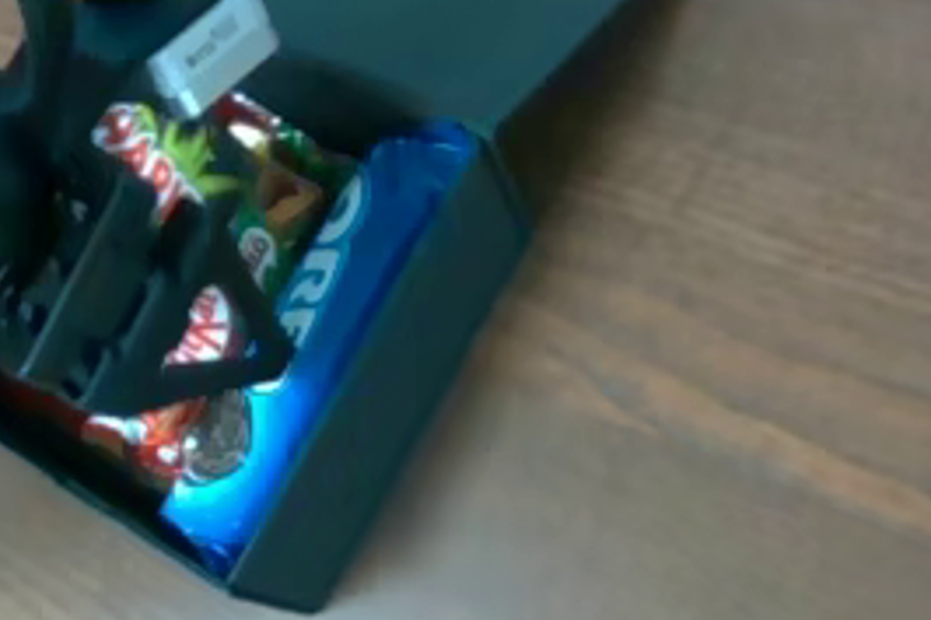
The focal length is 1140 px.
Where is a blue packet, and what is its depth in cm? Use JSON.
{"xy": [257, 418], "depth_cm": 39.9}
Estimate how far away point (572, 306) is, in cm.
45.0
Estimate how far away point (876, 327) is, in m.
0.411
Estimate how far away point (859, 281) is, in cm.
41.6
